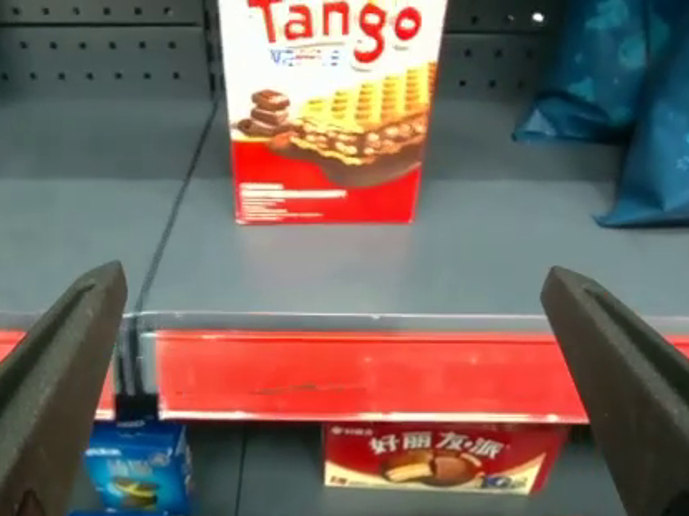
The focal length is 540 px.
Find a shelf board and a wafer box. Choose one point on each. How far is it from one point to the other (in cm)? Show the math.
Shelf board: at (293, 511), depth ~ 61.4 cm
Wafer box: at (329, 60), depth ~ 26.5 cm
Offset across the image ~ 36.0 cm
Depth offset = 61.4 - 26.5 = 34.9 cm
Straight-line distance = sqrt(offset across the image**2 + depth offset**2) = sqrt(36.0**2 + 34.9**2) = 50.1 cm
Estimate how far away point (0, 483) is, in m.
0.070
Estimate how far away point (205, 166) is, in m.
0.368
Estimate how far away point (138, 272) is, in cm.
27.4
